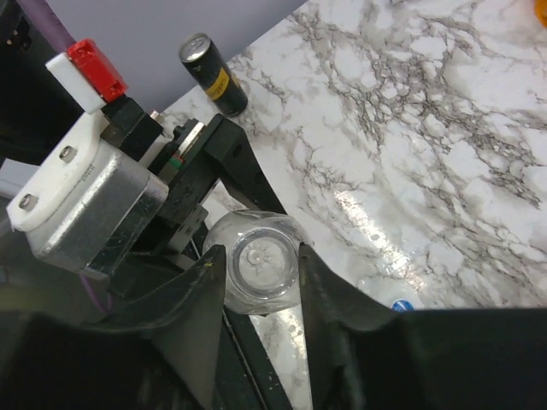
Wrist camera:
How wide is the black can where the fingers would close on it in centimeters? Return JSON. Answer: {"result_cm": 5.2}
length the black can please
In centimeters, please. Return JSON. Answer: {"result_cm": 14.8}
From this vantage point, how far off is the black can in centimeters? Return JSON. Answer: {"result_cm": 48.2}
